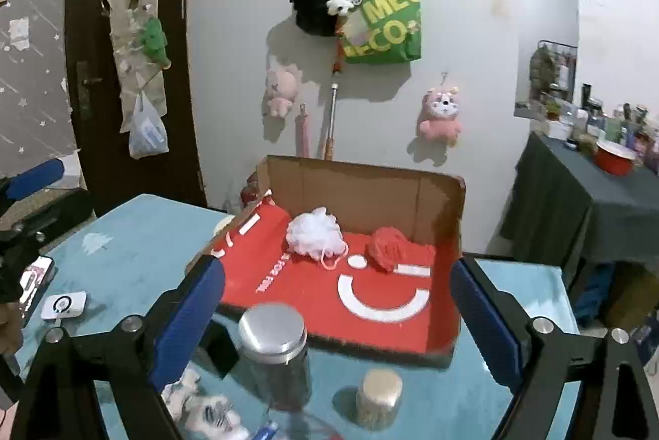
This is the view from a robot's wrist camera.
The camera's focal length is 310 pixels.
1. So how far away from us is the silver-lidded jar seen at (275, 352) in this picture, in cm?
I'd estimate 20.6 cm.
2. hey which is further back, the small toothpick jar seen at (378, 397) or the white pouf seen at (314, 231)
Farther: the white pouf
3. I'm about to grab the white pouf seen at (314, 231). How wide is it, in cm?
Close to 10.0 cm.
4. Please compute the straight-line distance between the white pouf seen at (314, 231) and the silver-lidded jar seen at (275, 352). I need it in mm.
The distance is about 279 mm.
